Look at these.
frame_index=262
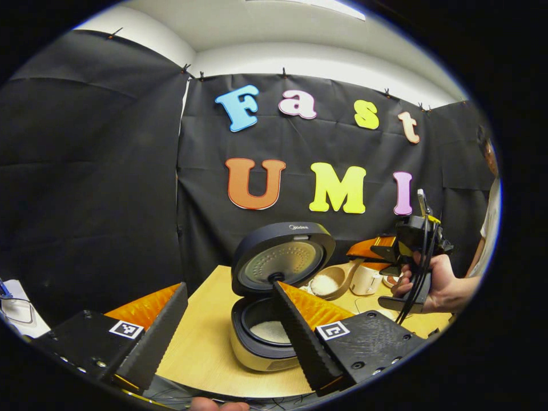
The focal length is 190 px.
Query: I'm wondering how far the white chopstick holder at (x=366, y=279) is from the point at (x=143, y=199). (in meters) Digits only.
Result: 1.038
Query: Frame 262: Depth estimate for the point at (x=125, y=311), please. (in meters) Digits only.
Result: 0.063
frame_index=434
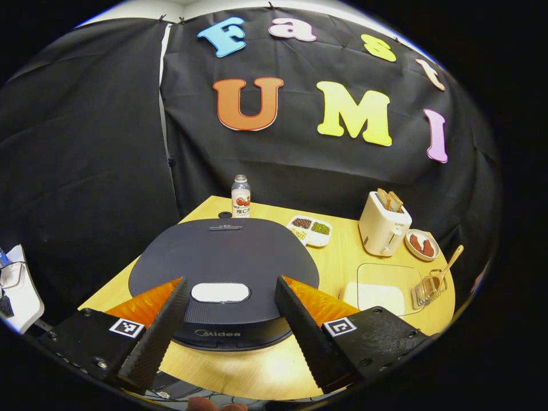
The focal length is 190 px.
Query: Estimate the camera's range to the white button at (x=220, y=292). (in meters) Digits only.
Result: 0.137
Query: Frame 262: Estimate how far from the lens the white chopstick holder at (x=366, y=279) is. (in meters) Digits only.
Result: 0.608
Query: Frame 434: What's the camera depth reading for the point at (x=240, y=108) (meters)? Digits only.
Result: 0.667
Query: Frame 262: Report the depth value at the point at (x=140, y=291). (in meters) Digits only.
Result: 0.619
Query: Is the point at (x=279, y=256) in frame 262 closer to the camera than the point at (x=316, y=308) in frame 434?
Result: no
